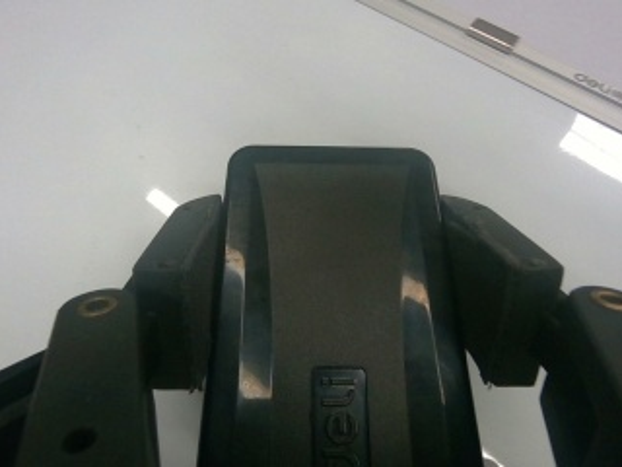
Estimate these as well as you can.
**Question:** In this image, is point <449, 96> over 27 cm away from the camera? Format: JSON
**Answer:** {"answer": false}

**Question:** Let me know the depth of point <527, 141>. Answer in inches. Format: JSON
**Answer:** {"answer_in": 5.7}

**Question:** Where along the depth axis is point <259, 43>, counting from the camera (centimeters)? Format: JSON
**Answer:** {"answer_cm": 16.0}

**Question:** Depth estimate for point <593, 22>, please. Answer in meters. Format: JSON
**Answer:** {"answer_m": 0.185}

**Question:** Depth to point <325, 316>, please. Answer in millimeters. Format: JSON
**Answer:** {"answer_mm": 75}

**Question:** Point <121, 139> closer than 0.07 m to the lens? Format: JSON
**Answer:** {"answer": false}

